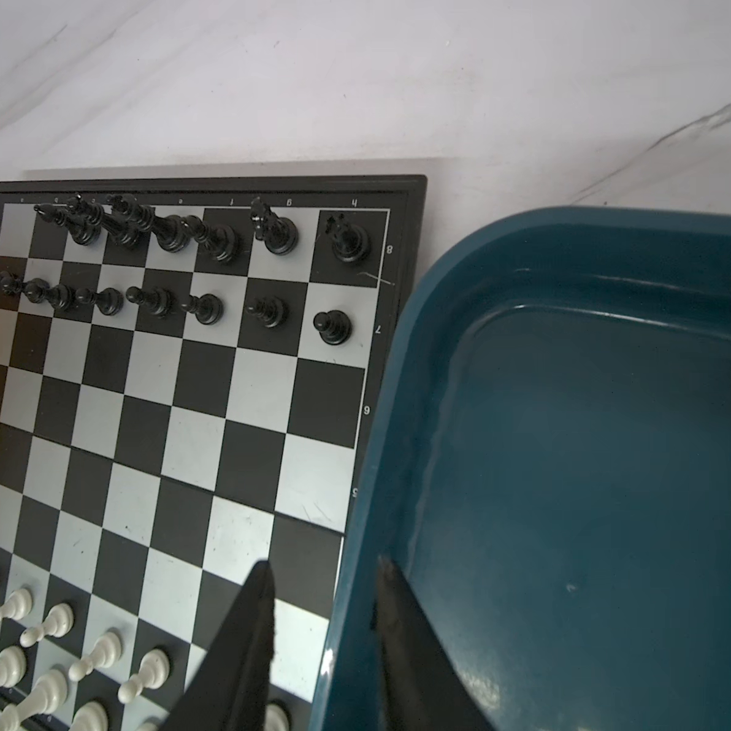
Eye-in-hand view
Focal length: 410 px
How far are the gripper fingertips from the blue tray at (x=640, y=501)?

14.6cm

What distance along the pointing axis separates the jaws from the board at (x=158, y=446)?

12.2cm

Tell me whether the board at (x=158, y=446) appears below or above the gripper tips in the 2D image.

above

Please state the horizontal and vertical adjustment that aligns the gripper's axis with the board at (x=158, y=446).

8.8cm to the left; 6.1cm down

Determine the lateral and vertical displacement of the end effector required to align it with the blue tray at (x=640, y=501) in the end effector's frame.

12.9cm to the right; 3.7cm down

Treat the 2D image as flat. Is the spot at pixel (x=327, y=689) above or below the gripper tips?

below

